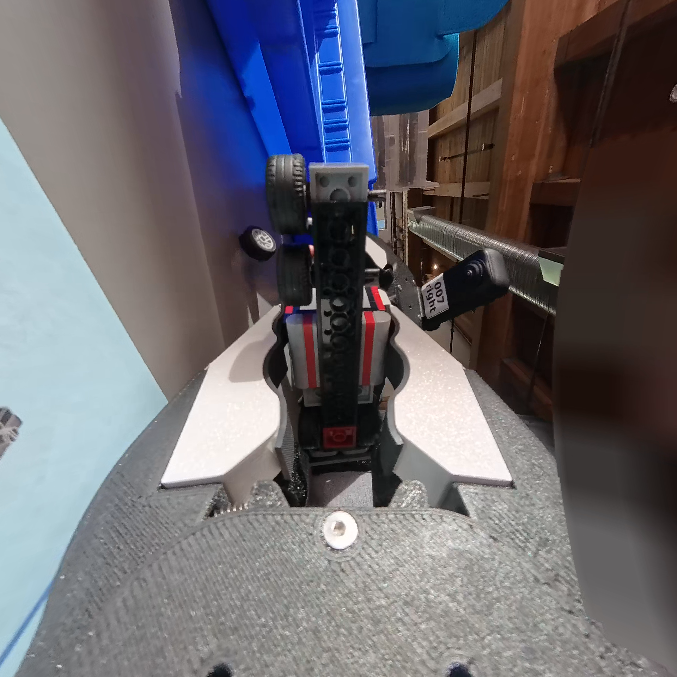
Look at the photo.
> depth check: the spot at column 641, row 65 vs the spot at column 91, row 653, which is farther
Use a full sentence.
In this photo, of the spot at column 641, row 65 and the spot at column 91, row 653, the more distant one is the spot at column 641, row 65.
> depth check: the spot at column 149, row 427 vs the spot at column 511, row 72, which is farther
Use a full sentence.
In this photo, of the spot at column 149, row 427 and the spot at column 511, row 72, the more distant one is the spot at column 511, row 72.
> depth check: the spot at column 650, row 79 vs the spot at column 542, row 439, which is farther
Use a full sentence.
In this photo, of the spot at column 650, row 79 and the spot at column 542, row 439, the more distant one is the spot at column 650, row 79.
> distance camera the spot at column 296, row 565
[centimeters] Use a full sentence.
The camera's distance to the spot at column 296, row 565 comes out to 4.6 cm.
